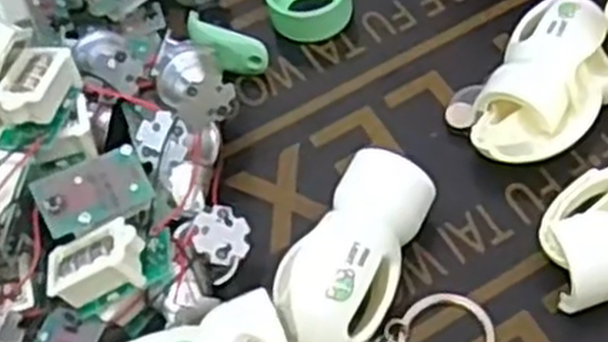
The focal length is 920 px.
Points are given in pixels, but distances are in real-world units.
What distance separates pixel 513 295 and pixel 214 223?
98 millimetres

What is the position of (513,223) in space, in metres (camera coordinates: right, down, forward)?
(0.070, 0.018, 0.305)

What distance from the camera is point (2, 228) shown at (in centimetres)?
29.0

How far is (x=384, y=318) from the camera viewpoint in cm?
28.5

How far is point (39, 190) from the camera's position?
0.933 ft

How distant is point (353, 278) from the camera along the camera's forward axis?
27.2 centimetres

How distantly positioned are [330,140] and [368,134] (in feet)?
0.047

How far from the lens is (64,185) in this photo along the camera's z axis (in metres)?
0.287

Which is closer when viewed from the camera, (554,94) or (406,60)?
(554,94)

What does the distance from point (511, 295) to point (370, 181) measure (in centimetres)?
5.8

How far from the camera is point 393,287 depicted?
285mm

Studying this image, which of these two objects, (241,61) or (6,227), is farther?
(241,61)

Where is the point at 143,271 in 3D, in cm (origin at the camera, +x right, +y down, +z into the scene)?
(-4.8, 3.0, 28.6)

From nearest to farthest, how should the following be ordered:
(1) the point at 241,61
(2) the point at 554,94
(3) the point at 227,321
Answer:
(3) the point at 227,321 → (2) the point at 554,94 → (1) the point at 241,61

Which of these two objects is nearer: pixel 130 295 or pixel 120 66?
pixel 130 295

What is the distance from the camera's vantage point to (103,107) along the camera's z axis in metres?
0.329

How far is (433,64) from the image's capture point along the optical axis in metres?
0.346

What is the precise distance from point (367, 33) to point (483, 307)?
4.93 inches

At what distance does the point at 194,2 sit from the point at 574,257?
18.9 cm

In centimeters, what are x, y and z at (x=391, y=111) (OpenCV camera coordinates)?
(3.2, -2.2, 33.8)

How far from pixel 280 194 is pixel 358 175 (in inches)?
1.59

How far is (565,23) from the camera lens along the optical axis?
1.054 feet

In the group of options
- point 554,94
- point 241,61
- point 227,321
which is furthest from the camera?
point 241,61
